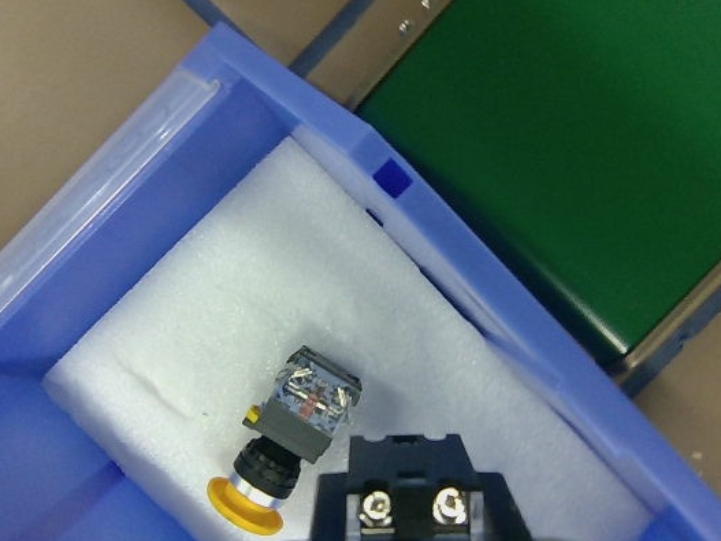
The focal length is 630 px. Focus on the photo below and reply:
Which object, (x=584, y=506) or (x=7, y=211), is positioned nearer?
(x=584, y=506)

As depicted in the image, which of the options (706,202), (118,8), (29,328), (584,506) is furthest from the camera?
(118,8)

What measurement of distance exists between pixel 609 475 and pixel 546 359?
14.1 centimetres

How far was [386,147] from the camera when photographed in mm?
191

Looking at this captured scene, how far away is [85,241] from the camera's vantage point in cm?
26.5

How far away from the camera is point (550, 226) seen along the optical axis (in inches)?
10.15

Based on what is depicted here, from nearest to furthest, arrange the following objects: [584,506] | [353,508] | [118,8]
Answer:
1. [353,508]
2. [584,506]
3. [118,8]

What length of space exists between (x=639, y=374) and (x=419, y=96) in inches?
7.48

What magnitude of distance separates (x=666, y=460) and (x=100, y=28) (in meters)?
0.32

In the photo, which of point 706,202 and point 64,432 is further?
point 64,432

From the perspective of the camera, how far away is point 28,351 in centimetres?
28.9

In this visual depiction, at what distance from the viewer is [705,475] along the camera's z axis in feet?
1.09

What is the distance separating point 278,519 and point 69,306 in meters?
0.14

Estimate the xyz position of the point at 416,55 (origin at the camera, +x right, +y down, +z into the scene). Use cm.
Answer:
(2.3, -8.6, 25.7)

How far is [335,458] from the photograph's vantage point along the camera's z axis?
0.995 feet

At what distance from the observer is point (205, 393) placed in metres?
0.30

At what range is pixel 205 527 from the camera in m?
0.30

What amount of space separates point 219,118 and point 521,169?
0.13m

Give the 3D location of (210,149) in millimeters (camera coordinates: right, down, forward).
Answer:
(-65, -52, 275)

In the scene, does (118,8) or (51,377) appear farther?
(118,8)

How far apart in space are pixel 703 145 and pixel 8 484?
1.001 ft

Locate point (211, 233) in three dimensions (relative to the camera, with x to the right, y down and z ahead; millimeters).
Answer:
(-71, -18, 302)

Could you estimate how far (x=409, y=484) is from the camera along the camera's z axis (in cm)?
13.6
